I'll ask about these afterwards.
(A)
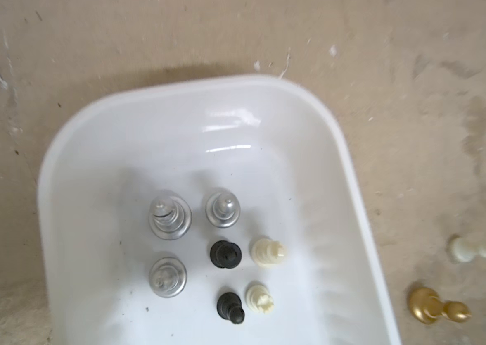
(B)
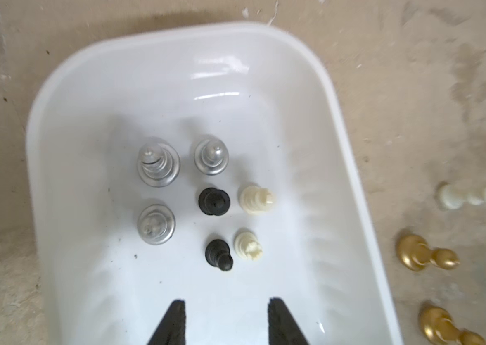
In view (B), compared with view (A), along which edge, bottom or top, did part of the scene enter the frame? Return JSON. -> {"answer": "bottom"}
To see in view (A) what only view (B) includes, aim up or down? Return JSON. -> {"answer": "down"}
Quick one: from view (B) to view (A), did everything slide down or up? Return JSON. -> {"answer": "down"}
